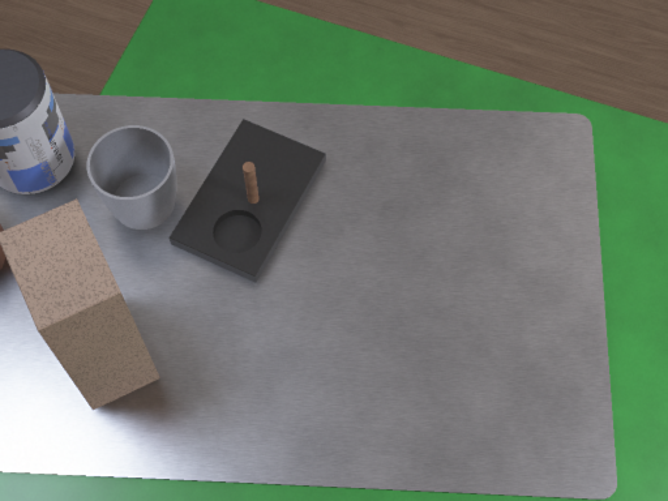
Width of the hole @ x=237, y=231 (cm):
4.0
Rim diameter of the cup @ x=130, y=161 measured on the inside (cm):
6.3
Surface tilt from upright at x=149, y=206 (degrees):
4
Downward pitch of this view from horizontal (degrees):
64
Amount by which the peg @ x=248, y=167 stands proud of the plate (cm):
5.2
